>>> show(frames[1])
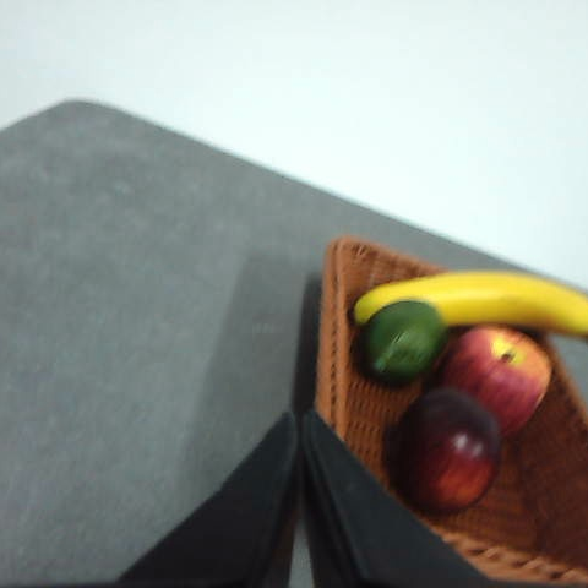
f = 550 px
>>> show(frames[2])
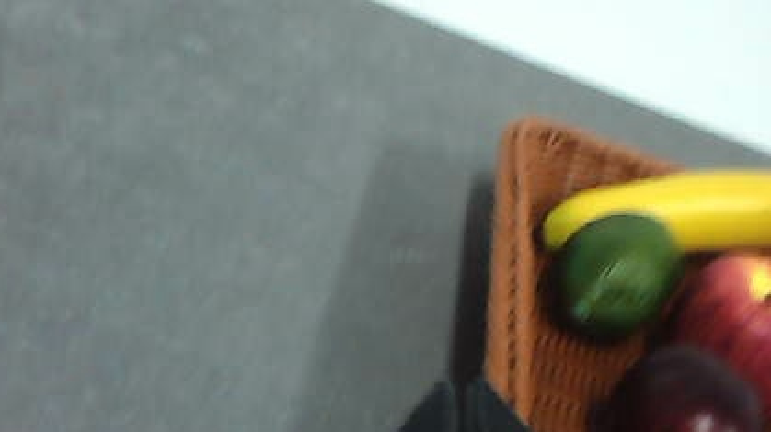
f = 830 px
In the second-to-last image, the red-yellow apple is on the right.
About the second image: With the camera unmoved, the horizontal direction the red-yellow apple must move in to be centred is left.
